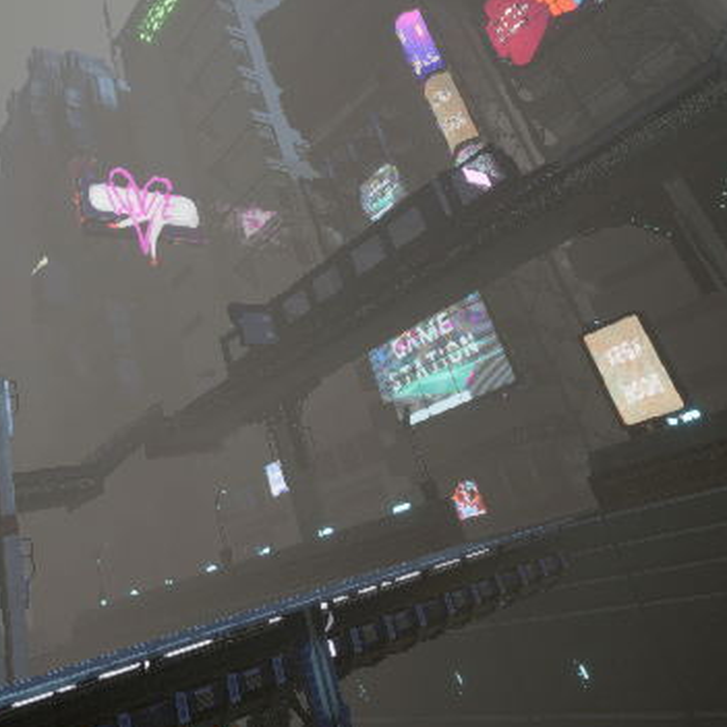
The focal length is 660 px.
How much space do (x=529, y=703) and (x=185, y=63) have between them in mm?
69232

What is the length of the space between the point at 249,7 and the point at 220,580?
61298 millimetres

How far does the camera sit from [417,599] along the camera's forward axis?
21457 millimetres

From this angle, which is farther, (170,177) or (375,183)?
(170,177)

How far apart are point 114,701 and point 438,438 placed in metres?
31.9

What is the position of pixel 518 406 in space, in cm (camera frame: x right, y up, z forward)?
(831, -204, 4048)

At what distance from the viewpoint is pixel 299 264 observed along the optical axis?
60.1 meters

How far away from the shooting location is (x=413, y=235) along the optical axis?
43.0m

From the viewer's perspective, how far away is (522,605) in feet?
94.1

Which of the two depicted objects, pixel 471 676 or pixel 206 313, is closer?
pixel 471 676

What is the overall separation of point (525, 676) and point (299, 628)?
14507 millimetres

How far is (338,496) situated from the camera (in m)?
56.8

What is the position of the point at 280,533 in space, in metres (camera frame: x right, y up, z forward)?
(-7.93, -14.61, 61.62)

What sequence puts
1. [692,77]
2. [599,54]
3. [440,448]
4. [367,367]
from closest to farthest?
[692,77], [599,54], [440,448], [367,367]

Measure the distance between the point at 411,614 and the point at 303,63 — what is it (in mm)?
45247

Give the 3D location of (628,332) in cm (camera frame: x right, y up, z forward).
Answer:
(1331, 203, 3762)

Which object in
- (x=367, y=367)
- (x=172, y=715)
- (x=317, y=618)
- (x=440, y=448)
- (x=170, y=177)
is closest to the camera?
(x=172, y=715)

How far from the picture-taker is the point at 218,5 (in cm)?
6766

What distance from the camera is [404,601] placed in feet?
67.9

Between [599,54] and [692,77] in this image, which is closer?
[692,77]

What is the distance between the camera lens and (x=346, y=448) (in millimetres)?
56115

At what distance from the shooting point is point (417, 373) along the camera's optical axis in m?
44.8

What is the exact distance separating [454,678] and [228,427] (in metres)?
24.1
